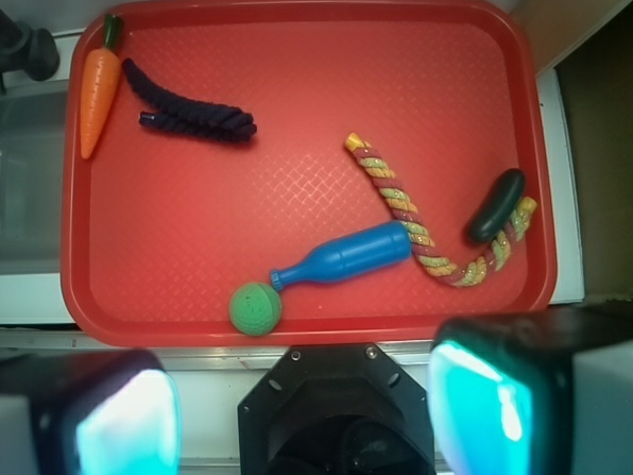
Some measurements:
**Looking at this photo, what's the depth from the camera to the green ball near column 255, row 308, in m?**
0.254m.

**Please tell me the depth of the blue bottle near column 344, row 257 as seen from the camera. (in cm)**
26.4cm.

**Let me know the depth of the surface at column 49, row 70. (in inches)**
11.3in.

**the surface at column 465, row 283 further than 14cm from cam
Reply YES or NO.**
YES.

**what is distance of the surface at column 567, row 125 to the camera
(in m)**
0.316m.

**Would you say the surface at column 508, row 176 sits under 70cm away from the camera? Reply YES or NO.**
YES.

